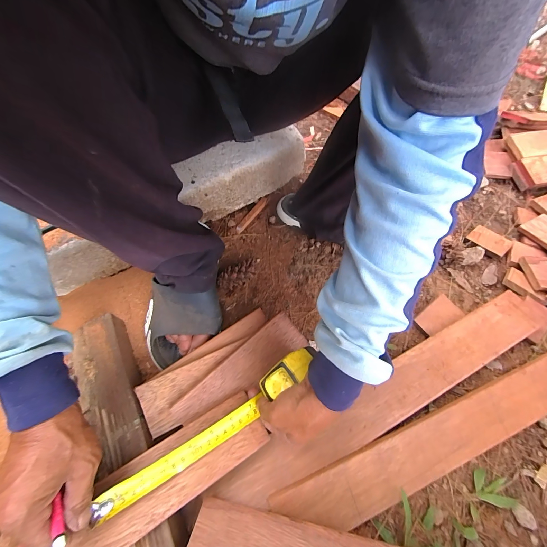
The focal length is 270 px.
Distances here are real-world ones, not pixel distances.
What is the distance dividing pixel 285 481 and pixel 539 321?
0.442 m

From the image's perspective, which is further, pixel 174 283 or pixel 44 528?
pixel 174 283

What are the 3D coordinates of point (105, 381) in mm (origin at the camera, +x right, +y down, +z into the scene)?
(-213, 137, 340)

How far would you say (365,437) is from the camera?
0.331m

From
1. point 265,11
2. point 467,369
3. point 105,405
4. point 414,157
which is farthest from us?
point 467,369

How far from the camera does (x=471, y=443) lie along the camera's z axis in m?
0.338

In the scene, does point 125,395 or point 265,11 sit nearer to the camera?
point 265,11

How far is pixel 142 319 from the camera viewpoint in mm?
419

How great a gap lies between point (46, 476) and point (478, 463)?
1.535 ft

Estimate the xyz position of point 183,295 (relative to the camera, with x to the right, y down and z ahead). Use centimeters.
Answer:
(-13.1, 3.1, 38.8)

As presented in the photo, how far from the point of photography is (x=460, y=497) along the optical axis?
32.1 cm

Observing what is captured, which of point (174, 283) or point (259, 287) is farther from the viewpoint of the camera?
point (259, 287)

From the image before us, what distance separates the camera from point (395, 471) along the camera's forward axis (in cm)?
31.6

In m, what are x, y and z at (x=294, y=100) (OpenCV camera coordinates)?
(0.027, -0.226, 0.349)

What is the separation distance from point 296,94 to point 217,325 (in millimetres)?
326

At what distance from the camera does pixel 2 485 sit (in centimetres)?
20.5

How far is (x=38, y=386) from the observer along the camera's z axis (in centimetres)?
22.5

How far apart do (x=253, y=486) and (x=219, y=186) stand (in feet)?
1.400

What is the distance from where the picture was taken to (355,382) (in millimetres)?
237

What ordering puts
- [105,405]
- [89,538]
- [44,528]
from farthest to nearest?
[105,405] → [89,538] → [44,528]

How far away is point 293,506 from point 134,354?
286 millimetres

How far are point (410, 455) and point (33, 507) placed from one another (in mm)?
372

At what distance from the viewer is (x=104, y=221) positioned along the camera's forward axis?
0.171 meters
